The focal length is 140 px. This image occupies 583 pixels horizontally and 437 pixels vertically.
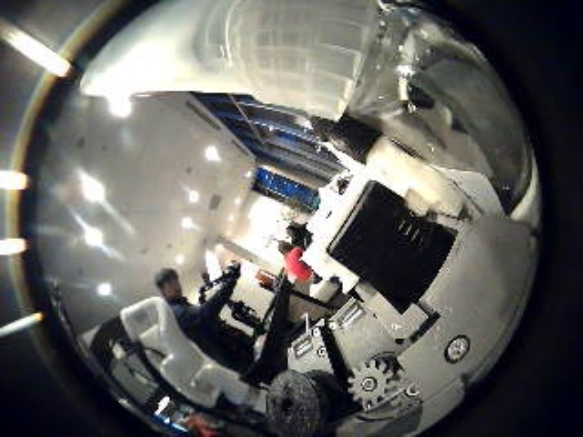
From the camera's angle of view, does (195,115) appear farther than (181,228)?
No

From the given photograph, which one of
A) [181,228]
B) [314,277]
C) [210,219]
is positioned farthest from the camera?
[210,219]

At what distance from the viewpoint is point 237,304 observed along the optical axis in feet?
3.448

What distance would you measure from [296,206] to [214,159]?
4.147 meters

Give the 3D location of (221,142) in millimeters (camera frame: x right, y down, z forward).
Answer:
(-2382, -2523, 4147)

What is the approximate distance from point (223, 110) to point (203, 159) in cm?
171.9

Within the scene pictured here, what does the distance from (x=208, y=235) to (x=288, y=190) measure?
14.223 ft

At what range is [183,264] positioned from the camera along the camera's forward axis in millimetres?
3976

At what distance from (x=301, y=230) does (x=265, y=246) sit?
4084 millimetres

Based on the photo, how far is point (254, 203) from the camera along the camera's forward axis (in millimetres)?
7003

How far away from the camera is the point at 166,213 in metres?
3.014

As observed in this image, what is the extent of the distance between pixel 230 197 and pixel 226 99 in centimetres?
402.3

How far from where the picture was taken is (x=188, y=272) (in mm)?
4286

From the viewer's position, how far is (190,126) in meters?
2.756

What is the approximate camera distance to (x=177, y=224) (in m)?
3.486

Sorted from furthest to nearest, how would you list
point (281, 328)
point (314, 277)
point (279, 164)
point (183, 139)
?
point (279, 164) > point (183, 139) > point (314, 277) > point (281, 328)

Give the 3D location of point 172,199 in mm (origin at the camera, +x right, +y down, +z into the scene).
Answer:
(-3273, -444, 3078)

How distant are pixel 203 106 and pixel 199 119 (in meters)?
0.431

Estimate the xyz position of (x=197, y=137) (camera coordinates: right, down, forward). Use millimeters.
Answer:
(-2644, -2238, 3145)

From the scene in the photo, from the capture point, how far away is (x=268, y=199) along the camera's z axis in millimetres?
6979

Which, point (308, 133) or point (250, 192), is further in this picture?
point (250, 192)

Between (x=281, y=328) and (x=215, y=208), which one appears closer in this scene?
(x=281, y=328)

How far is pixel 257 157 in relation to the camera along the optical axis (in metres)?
6.591
